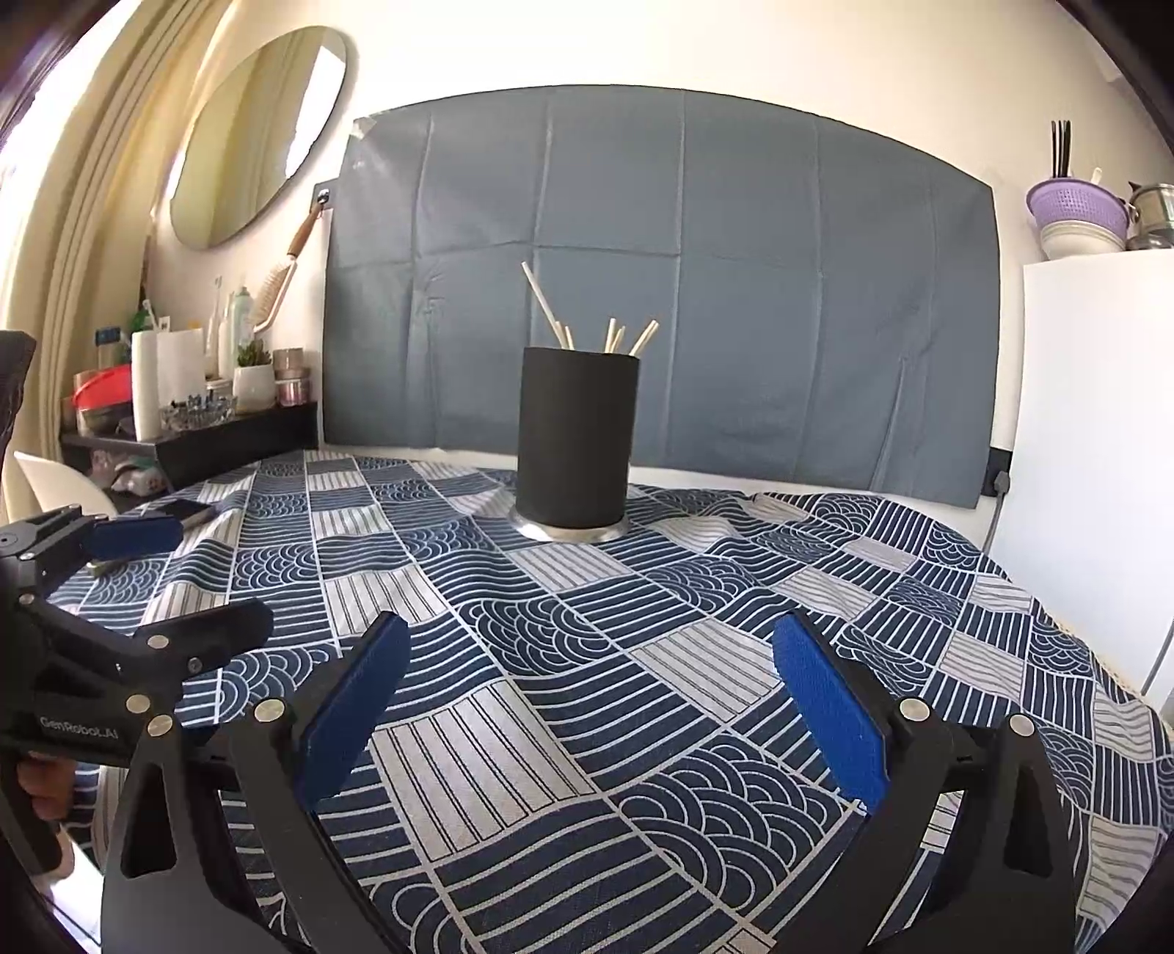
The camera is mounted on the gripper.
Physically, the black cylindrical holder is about sixteen centimetres in length.
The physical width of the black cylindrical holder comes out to ten centimetres.
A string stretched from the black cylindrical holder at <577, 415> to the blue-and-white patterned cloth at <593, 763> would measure twenty-six centimetres.
